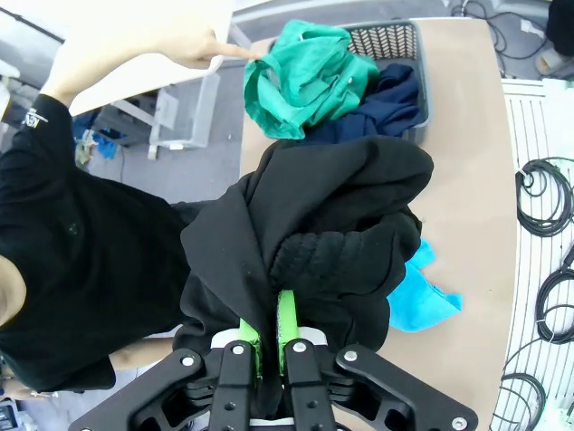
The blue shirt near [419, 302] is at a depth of 55.0 cm.
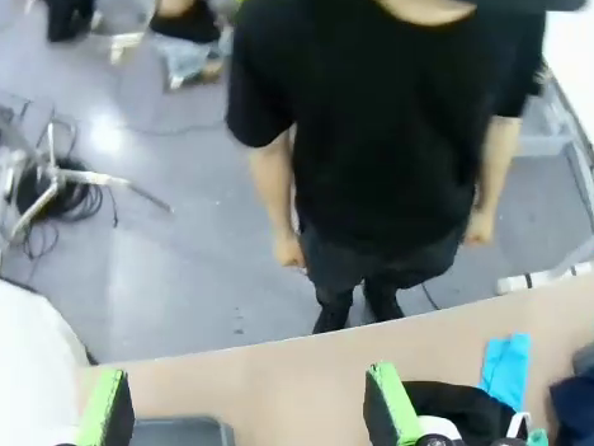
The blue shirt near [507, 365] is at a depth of 68.8 cm.
